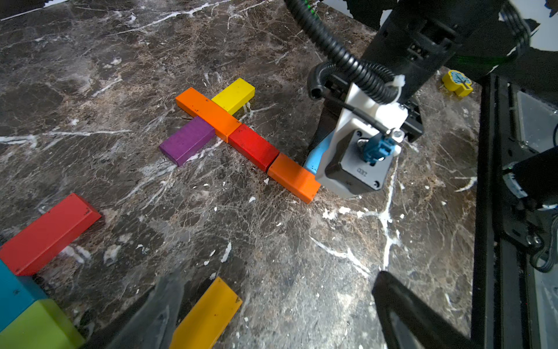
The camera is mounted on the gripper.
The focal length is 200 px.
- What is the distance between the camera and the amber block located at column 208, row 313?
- ~15.9 cm.
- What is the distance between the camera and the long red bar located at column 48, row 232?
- ~16.6 cm.
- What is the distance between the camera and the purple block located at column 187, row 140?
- ~23.0 cm.
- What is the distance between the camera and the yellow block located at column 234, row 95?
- ~27.4 cm.
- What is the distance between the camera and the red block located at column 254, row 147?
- ~24.0 cm.
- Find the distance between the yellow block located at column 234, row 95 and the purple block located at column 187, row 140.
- ~9.1 cm.
